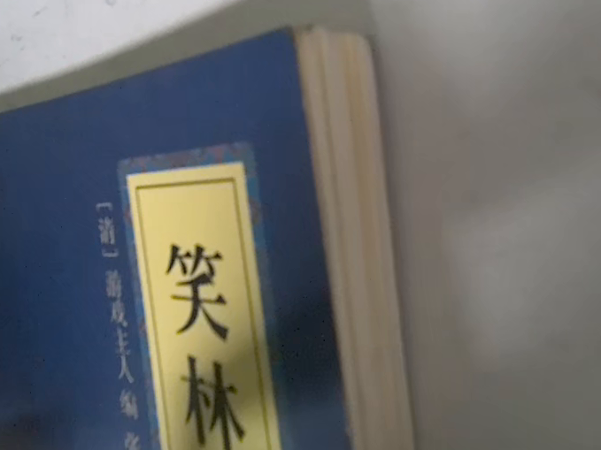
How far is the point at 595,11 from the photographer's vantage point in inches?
2.90

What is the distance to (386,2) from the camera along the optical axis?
3.39 inches

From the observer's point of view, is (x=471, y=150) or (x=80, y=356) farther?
(x=80, y=356)

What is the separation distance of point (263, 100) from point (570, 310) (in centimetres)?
4.9

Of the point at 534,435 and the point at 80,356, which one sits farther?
the point at 80,356

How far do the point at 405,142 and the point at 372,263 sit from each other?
1.8cm

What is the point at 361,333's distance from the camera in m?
0.085

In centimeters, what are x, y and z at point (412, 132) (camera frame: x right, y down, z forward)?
(1.6, -1.3, 8.9)

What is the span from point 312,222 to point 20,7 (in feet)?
0.303

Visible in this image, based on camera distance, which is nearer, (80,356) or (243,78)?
(243,78)

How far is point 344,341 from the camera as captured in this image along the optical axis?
3.24 inches

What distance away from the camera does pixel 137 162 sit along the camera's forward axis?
99mm

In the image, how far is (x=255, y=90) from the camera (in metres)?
0.082

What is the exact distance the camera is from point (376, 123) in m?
0.090

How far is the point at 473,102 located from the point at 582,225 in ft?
0.068

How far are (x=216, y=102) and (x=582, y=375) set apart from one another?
62mm

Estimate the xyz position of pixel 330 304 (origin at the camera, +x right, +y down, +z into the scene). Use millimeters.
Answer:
(4, 10, 81)

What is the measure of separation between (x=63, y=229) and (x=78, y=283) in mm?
10

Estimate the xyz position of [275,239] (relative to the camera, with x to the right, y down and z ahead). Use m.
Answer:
(-0.004, 0.002, 0.084)

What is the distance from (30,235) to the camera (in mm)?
121

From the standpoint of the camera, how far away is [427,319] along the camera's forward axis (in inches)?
3.69
